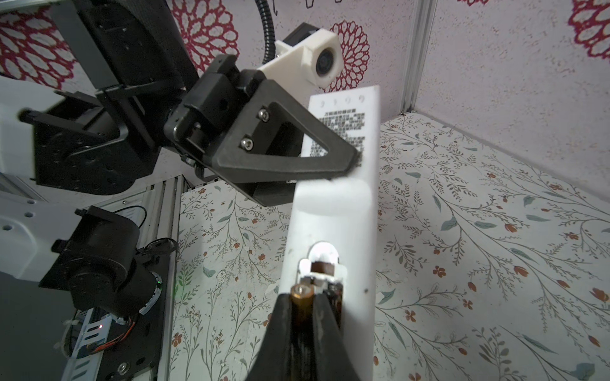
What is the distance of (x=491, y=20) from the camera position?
0.458 meters

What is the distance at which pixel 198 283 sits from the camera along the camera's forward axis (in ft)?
1.126

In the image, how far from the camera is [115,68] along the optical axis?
0.150 m

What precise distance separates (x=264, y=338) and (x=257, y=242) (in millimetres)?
330

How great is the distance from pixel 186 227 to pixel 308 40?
406mm

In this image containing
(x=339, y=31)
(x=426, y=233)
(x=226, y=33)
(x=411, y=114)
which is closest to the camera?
(x=426, y=233)

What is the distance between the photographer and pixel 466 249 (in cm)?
32.6

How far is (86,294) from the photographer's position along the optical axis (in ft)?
0.813

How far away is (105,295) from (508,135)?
79.2 cm

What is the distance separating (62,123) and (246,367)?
29.0 centimetres

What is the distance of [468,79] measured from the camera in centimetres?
53.5

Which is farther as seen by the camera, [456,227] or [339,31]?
[339,31]

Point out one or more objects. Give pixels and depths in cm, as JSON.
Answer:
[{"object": "printed label", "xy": [343, 129], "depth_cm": 13.1}, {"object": "battery", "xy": [301, 297], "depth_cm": 8.5}]

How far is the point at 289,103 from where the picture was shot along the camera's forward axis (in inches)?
5.34

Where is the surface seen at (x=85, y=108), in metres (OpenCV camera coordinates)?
(-0.182, -0.060, 0.178)

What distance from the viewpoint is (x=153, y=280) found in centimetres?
32.7

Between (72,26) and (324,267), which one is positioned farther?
(72,26)

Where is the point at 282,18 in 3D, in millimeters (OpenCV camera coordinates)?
(-45, -347, 472)
